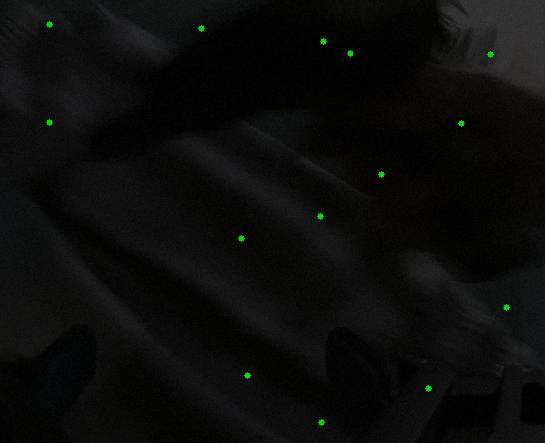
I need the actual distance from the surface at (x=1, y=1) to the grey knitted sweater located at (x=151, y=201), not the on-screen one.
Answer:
~0.341 m
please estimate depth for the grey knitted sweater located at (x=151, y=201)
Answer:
~0.265 m
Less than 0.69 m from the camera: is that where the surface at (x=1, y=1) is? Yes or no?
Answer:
yes
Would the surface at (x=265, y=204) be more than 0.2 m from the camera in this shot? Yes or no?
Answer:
yes
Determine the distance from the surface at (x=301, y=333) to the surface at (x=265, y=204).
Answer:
~0.077 m
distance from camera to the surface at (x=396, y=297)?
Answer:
~0.251 m
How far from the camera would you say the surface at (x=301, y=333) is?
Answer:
~0.235 m
